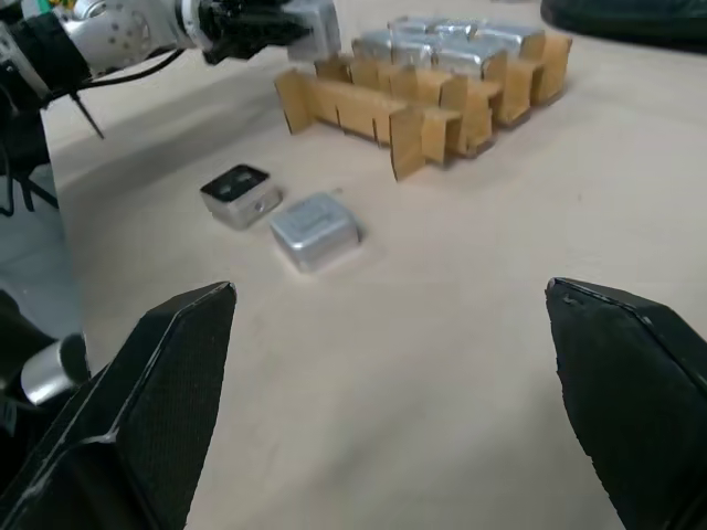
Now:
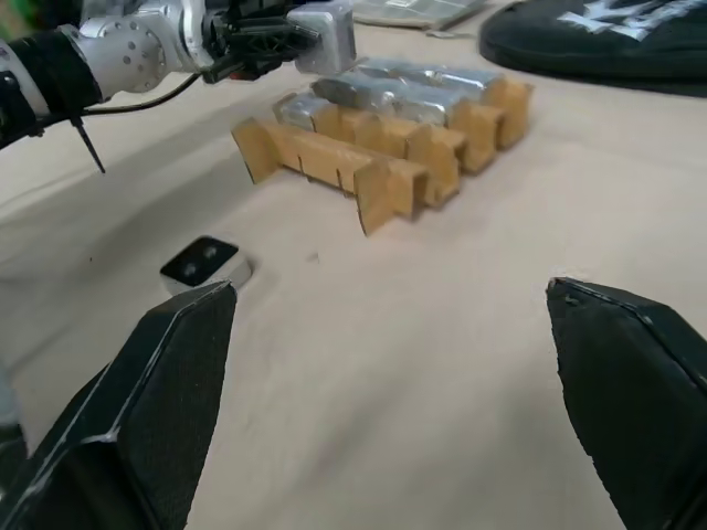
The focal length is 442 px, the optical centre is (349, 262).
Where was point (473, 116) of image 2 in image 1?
[509, 68]
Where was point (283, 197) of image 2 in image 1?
[319, 147]
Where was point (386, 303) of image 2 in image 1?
[408, 239]
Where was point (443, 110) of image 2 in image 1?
[479, 62]
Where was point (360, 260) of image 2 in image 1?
[387, 202]
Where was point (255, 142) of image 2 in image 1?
[295, 94]
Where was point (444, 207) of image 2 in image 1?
[477, 157]
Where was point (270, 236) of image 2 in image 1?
[303, 181]
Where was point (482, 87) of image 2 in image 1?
[520, 41]
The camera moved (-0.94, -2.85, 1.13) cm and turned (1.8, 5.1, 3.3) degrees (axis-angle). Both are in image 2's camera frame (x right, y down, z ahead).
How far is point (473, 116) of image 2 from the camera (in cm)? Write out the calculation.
Same point in image 1: (509, 68)
Lens distortion: small
With the camera's turn undone = (509, 68) rotated by (-1.8, -5.1, -3.3) degrees = (454, 82)
Shift in y = 82 − 116 = -34 px
Pixels from centre = 82 − 262 = -180 px
Depth = (focal length × move down − pixels from centre × move ahead) ÷ shift = (442 × (-2.85) − (-180) × 1.13) ÷ (-34) = (-1259.7 − (-203.4)) ÷ (-34) = -1056.3 ÷ (-34) = 31.1 cm
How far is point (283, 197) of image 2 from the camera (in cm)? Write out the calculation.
Same point in image 1: (319, 147)
Lens distortion: small
With the camera's turn undone = (319, 147) rotated by (-1.8, -5.1, -3.3) degrees = (273, 164)
Shift in y = 164 − 197 = -33 px
Pixels from centre = 164 − 262 = -98 px
Depth = (focal length × move down − pixels from centre × move ahead) ÷ shift = (442 × (-2.85) − (-98) × 1.13) ÷ (-33) = (-1259.7 − (-110.74)) ÷ (-33) = -1148.96 ÷ (-33) = 34.8 cm
